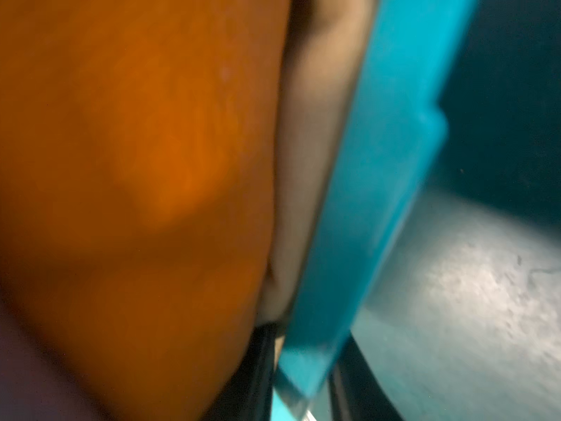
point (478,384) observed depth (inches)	5.1
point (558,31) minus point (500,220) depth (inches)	-1.0
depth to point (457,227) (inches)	4.8
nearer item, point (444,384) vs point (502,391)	point (502,391)
